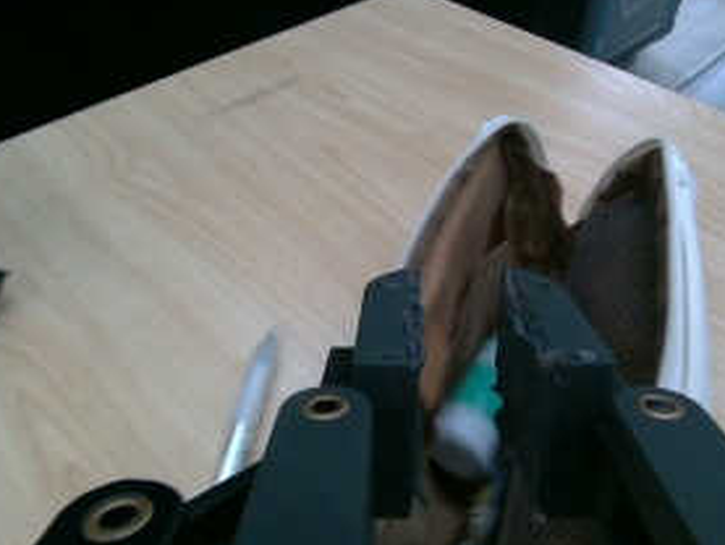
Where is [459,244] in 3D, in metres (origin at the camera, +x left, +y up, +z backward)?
(-0.035, 0.010, -0.199)

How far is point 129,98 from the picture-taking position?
1.473 feet

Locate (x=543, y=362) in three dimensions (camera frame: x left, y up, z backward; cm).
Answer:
(-2.5, -1.2, -7.5)

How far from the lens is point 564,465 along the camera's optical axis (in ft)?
0.25

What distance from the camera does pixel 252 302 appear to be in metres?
0.30

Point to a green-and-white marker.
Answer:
[469, 412]

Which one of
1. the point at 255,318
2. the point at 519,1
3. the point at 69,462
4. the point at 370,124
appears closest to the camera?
the point at 69,462

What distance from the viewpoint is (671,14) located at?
1676 millimetres

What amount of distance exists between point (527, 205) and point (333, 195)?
131 mm

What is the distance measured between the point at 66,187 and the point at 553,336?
0.37 m

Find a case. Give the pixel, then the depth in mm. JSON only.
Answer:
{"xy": [621, 281], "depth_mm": 199}

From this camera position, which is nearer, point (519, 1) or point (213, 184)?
point (213, 184)

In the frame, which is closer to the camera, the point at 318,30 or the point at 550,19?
the point at 318,30

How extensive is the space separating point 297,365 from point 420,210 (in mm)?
127

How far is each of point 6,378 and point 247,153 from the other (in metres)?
0.20

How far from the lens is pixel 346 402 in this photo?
0.07 metres

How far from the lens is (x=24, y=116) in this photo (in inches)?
31.95

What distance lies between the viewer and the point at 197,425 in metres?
0.26

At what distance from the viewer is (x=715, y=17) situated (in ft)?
6.31
